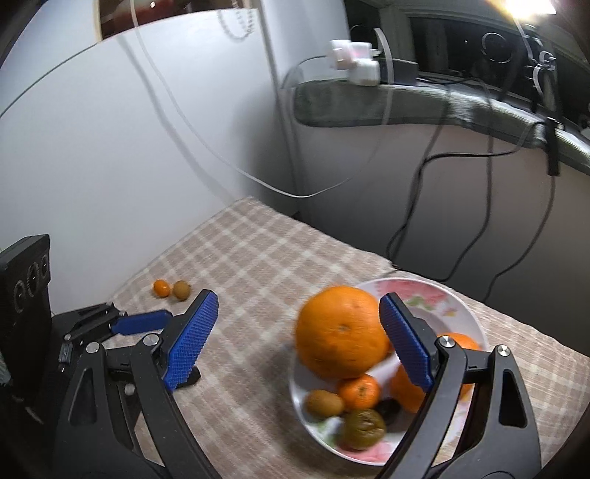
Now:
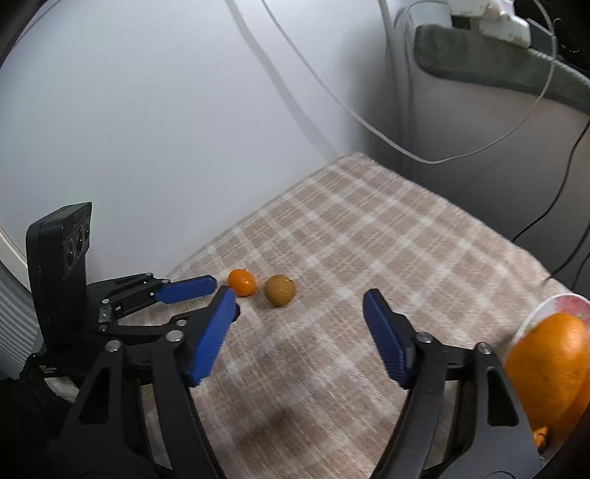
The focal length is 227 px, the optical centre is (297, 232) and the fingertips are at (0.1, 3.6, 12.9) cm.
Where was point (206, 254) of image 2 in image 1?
[143, 274]
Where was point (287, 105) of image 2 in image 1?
[190, 168]
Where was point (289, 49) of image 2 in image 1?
[189, 129]
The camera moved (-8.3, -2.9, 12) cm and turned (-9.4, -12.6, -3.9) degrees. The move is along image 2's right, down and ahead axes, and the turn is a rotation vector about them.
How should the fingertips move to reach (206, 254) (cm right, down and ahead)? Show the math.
Match in image 1: (143, 274)
Lens distortion: too large to triangulate
Depth by eye ≈ 25.9 cm
Right of the camera ≈ -11.1 cm
Down from the camera ≈ 2.7 cm
From the fingertips = (right, down, depth) − fingertips = (-11.1, 2.7, 25.9) − (0.1, 3.6, 12.9) = (-11.2, -0.9, 13.0) cm
Between the fingers? no
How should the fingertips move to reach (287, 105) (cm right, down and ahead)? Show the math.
Match in image 1: (190, 168)
Lens distortion: too large to triangulate
Depth by eye ≈ 24.4 cm
Right of the camera ≈ -1.2 cm
Down from the camera ≈ -15.4 cm
From the fingertips = (right, down, depth) − fingertips = (-1.2, -15.4, 24.4) − (0.1, 3.6, 12.9) = (-1.3, -19.0, 11.5) cm
Between the fingers? no
